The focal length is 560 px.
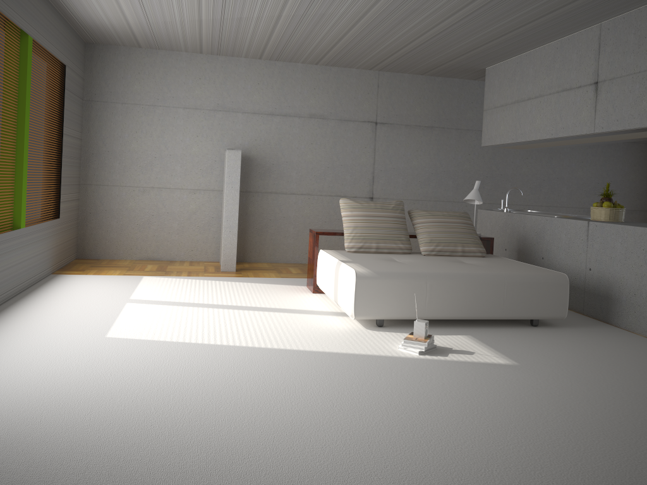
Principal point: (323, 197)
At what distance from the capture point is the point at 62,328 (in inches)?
177

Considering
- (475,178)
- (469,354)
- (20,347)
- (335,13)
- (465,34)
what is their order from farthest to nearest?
1. (475,178)
2. (465,34)
3. (335,13)
4. (469,354)
5. (20,347)

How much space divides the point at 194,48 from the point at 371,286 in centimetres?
493

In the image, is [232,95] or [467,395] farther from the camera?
[232,95]

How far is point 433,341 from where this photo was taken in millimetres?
4456

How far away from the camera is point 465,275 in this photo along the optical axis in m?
5.14

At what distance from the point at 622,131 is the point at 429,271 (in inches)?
99.5

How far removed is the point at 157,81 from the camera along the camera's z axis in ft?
27.3

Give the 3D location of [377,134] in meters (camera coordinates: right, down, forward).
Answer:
(0.87, -1.03, 9.04)

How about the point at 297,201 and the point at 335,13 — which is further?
the point at 297,201

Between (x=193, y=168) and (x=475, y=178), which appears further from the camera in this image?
(x=475, y=178)

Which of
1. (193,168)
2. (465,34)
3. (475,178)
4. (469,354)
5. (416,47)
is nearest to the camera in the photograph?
(469,354)

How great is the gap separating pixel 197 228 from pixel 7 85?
358cm

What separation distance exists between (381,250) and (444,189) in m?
3.43

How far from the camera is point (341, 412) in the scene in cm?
310

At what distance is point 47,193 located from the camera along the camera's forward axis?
287 inches

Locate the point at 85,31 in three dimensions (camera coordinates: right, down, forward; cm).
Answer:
(-317, -222, 744)

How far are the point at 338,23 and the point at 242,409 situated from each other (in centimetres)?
471

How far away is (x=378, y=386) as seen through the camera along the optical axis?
3.53m

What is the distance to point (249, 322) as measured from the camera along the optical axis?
4.98 metres

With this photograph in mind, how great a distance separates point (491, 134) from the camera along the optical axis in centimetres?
818

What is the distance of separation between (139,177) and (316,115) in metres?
2.85

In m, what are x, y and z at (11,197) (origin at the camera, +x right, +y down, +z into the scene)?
(-3.11, 0.00, 5.56)
